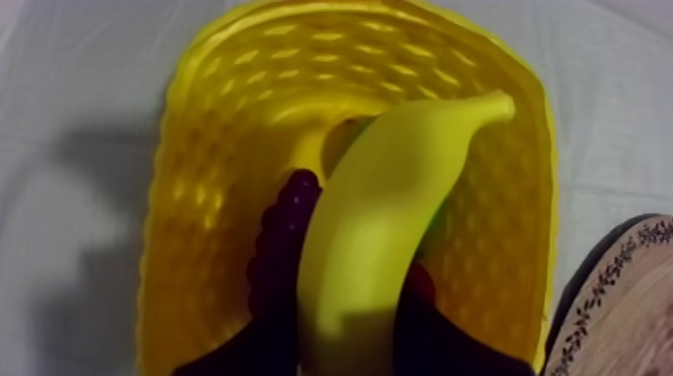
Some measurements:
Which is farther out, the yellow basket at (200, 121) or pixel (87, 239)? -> I'd go with pixel (87, 239).
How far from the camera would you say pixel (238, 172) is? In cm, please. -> Its depth is about 25.0 cm.
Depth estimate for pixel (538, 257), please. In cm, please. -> It's about 19.0 cm away.
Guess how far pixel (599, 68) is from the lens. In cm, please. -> 33.1 cm.
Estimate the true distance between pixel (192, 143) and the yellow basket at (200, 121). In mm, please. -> My estimate is 14 mm.
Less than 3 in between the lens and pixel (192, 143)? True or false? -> False.
